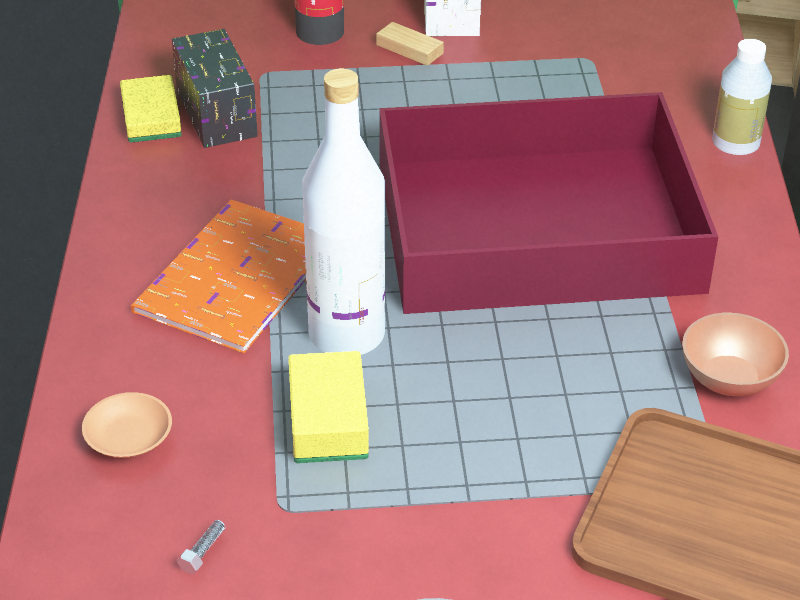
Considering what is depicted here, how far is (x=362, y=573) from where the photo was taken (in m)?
1.436

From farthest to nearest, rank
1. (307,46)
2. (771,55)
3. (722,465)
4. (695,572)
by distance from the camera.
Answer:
1. (771,55)
2. (307,46)
3. (722,465)
4. (695,572)

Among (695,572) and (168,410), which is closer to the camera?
(695,572)

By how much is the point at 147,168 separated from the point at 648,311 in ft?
1.915

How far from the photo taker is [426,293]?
1.666 meters

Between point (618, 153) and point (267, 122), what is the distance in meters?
0.404

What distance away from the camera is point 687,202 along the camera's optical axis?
1747 mm

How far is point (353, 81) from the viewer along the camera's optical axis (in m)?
1.459

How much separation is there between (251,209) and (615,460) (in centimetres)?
51.1

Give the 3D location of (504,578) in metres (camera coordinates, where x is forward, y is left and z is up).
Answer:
(1.433, -0.090, -0.239)

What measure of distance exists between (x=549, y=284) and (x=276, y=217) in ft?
1.015

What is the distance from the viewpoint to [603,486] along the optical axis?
4.892ft

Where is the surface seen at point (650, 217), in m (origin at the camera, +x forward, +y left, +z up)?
(1.794, -0.269, 0.089)

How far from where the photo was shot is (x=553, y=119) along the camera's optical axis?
1846mm

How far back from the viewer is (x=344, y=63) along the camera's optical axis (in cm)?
202.2

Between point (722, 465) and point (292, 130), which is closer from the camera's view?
point (722, 465)

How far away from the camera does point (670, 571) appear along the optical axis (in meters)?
1.433
